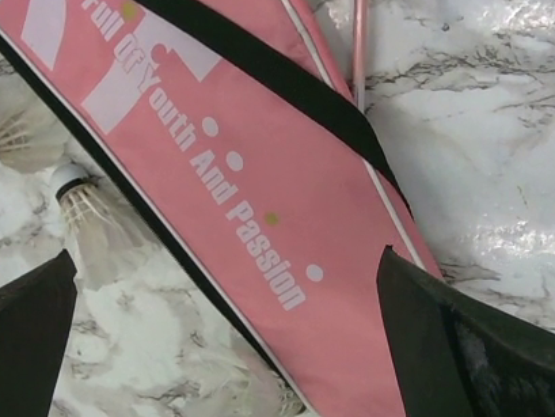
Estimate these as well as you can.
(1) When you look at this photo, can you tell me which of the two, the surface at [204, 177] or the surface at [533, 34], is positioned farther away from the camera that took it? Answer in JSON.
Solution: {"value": "surface at [204, 177]"}
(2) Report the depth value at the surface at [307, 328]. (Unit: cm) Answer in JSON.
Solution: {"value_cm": 31.0}
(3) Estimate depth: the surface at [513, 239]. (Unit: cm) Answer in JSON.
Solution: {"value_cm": 30.1}
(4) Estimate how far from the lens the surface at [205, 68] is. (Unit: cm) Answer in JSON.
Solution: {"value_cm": 29.2}
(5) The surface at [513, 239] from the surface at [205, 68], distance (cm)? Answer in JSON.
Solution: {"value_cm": 19.4}
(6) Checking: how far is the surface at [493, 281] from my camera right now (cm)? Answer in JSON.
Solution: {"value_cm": 31.0}
